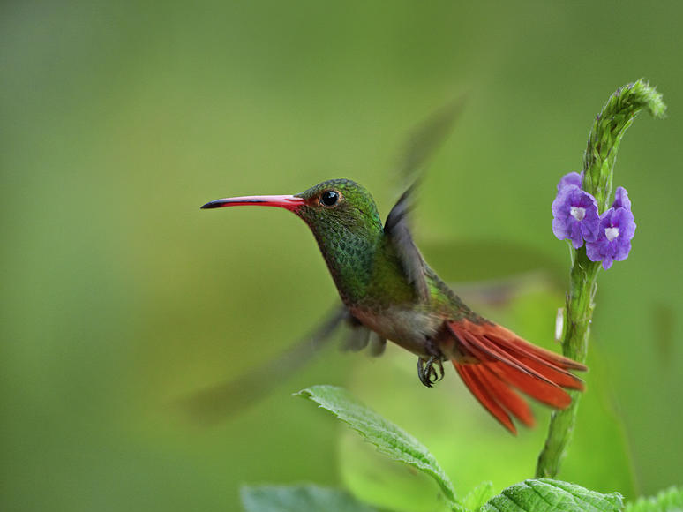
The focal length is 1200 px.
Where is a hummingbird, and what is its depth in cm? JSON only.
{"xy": [418, 303], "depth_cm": 26.2}
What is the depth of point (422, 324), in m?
0.261
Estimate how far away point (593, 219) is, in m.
0.247
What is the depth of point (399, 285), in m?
0.260
